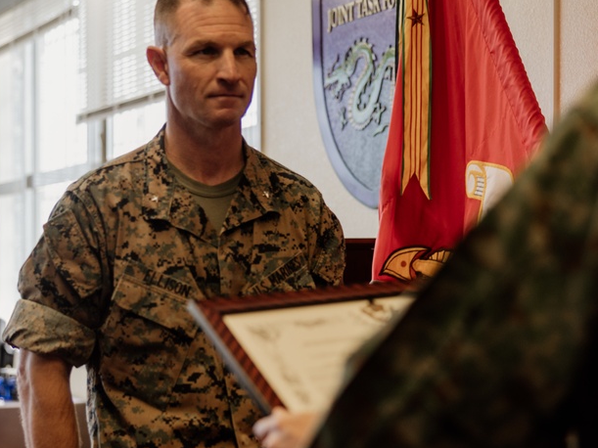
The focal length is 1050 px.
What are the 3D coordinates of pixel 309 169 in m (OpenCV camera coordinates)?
(0.04, -0.19, 3.62)

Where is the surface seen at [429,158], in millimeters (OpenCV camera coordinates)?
(269, -135, 2168)

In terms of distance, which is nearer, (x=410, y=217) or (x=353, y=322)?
(x=353, y=322)

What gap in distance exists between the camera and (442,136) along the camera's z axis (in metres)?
2.18

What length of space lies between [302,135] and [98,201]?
194 centimetres

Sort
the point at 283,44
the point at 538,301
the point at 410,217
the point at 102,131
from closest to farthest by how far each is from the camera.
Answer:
the point at 538,301 < the point at 410,217 < the point at 283,44 < the point at 102,131

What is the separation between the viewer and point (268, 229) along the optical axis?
6.06ft

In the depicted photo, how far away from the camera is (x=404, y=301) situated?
0.98 meters

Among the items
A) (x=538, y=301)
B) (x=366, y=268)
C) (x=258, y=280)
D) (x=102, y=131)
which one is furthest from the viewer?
(x=102, y=131)

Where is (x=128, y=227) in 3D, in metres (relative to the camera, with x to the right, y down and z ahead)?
(-0.28, 0.01, 1.78)

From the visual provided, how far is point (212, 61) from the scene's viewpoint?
6.01ft

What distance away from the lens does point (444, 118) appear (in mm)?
2187

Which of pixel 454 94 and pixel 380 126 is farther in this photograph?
pixel 380 126

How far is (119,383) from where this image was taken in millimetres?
1726

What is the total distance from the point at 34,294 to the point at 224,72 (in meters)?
0.48

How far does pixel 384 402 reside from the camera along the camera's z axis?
61cm

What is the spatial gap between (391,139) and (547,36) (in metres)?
0.56

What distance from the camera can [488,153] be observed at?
2.09m

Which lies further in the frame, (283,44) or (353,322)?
(283,44)

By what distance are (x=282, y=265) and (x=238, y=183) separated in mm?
167

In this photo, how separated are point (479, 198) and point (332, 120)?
1414mm

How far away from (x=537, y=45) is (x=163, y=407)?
53.5 inches

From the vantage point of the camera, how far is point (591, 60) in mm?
2370
